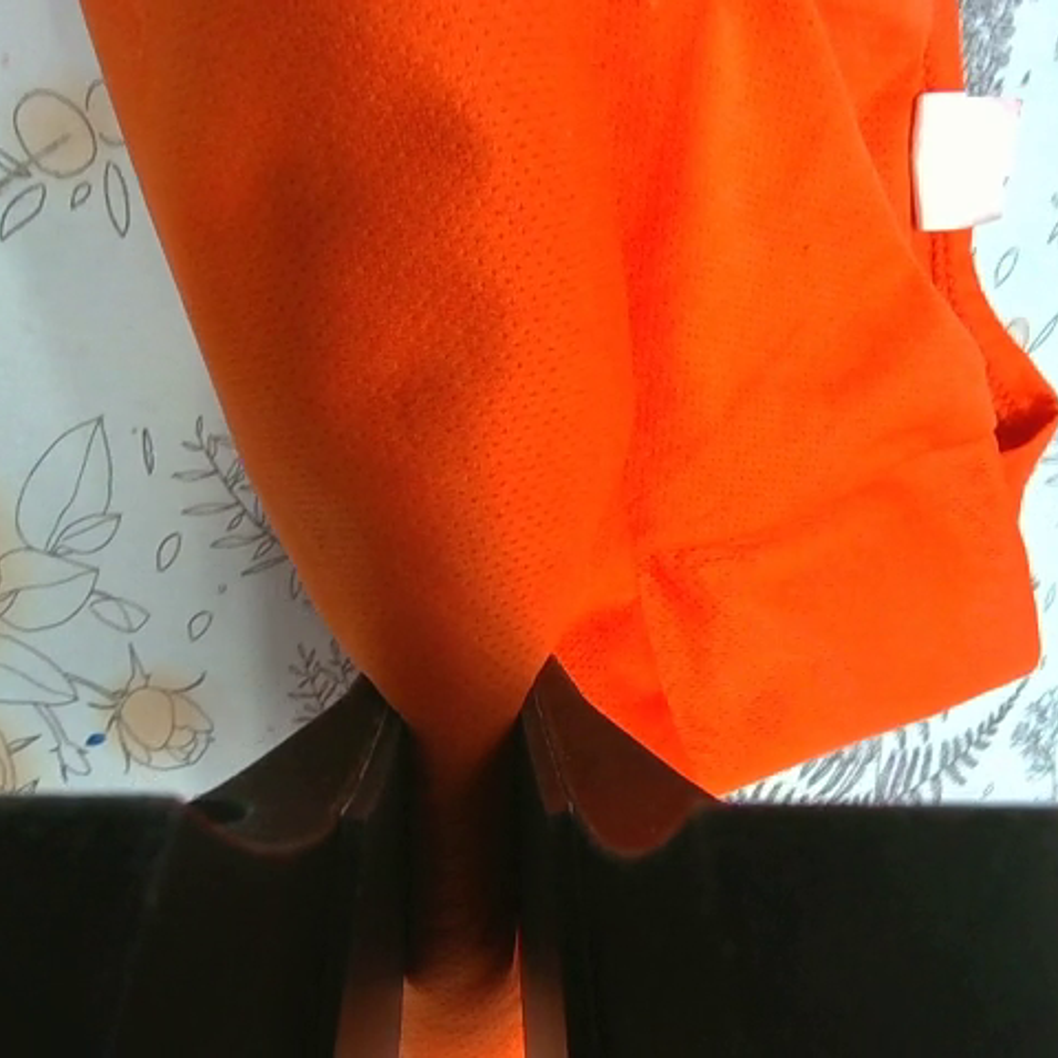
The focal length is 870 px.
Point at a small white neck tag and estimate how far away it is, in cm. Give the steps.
Location: (966, 133)
Edges: (966, 95), (966, 228)
Size in the image = 228 - 95 = 133 px
Actual size ≈ 2.6 cm
Distance from the camera = focal length × actual size / size in the image = 870 × 2.6 / 133 = 17.0 cm
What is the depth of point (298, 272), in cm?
9.6
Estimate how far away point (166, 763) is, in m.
0.170
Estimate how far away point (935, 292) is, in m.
0.171
